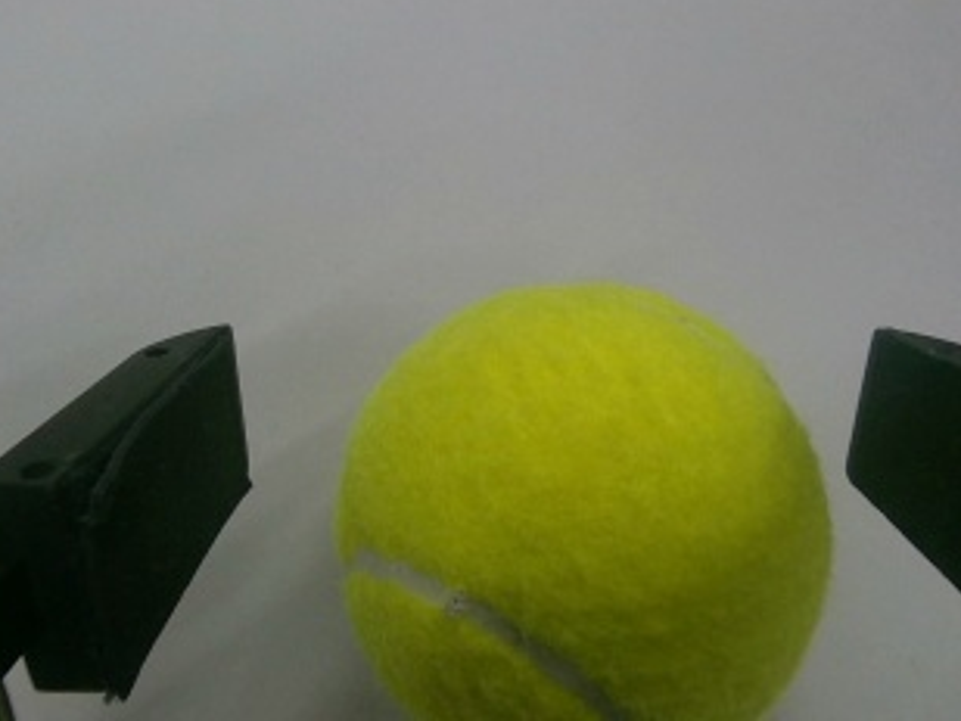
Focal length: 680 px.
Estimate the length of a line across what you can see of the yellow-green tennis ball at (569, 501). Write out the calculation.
Real size ~ 5.8 cm
Edges: (340, 501), (825, 501)
Size in the image = 825 - 340 = 485 px
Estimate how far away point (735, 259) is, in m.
0.167
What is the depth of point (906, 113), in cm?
20.3
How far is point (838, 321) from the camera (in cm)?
16.5
